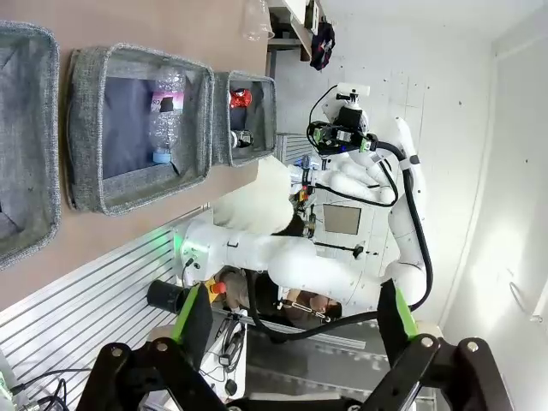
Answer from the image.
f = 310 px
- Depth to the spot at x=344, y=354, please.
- The spot at x=344, y=354 sits about 359.4 centimeters away.
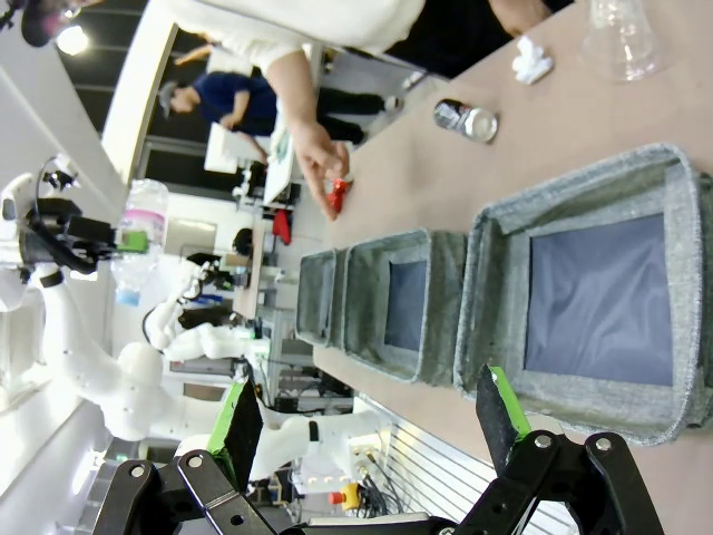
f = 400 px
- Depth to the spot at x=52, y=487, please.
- The spot at x=52, y=487 sits about 248.6 centimeters away.
